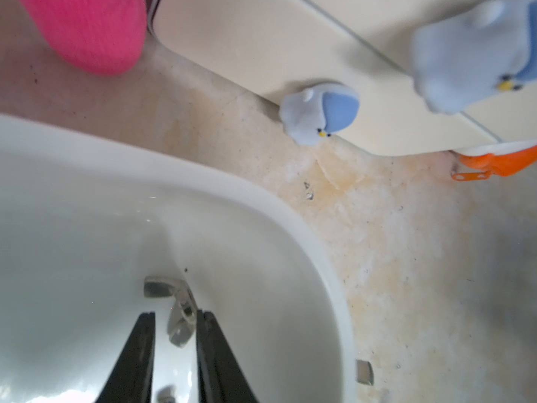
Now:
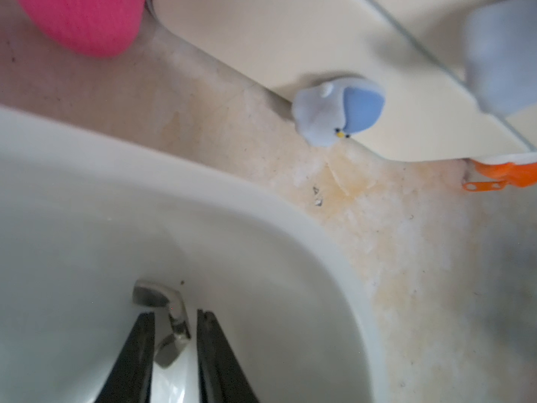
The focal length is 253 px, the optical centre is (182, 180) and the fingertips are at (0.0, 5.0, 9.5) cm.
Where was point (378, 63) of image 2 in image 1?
[351, 71]
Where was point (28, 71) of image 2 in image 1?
[48, 89]
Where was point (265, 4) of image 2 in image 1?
[248, 25]
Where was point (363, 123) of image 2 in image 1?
[341, 123]
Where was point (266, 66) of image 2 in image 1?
[255, 75]
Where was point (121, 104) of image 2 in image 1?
[128, 114]
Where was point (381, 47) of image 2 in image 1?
[351, 57]
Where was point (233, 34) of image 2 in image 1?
[224, 47]
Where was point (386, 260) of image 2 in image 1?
[377, 249]
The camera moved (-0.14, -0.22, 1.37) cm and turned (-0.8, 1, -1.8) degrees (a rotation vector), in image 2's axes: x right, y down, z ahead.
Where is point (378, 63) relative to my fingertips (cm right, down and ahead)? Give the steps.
Match in image 1: (351, 71)
Lens distortion: small
With the camera's turn undone = (351, 71) rotated by (0.8, -1, 1.8) degrees = (349, 73)
Parallax in x = 349 - 378 = -29 px
Pixels from centre = 349 - 182 = 167 px
Depth = (focal length * move right - pixels from centre * move ahead) / parallax = (253 * (-0.14) - 167 * 1.37) / (-29) = (-35.42 - 228.79) / (-29) = -264.21 / (-29) = 9.1 cm
Right of the camera: about 7.1 cm
Down from the camera: about -4.0 cm
From the fingertips = (right, down, depth) - fingertips = (7.1, -4.0, 9.1) - (0.0, 5.0, 9.5) = (7.1, -9.0, -0.4) cm
Would closing now pinch that exact spot? no
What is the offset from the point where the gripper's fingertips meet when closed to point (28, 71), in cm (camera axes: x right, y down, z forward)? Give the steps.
Match in image 1: (48, 89)
Lens distortion: small
With the camera's turn undone = (48, 89) rotated by (0.8, -1, 1.8) degrees = (45, 80)
Parallax in x = 45 - 28 = 17 px
Pixels from centre = 45 - 182 = -137 px
Depth = (focal length * move right - pixels from centre * move ahead) / parallax = (253 * (-0.14) - (-137) * 1.37) / 17 = (-35.42 - (-187.69)) / 17 = 152.27 / 17 = 9.0 cm
Right of the camera: about -5.5 cm
Down from the camera: about -3.7 cm
From the fingertips = (right, down, depth) - fingertips = (-5.5, -3.7, 9.0) - (0.0, 5.0, 9.5) = (-5.5, -8.7, -0.5) cm
Would closing now pinch that exact spot? no
